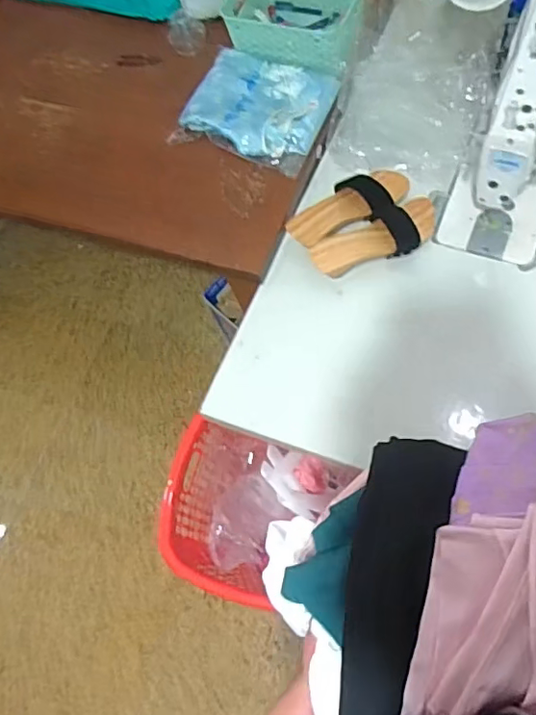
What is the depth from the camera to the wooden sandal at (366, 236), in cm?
94.0
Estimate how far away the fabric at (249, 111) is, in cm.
102.5
